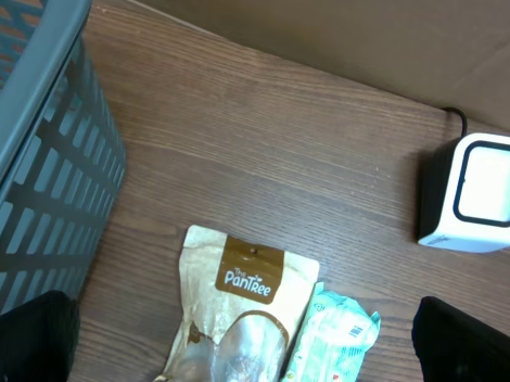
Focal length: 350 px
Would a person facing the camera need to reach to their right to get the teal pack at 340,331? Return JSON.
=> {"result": "no"}
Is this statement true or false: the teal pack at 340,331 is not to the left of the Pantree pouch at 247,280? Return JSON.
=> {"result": "true"}
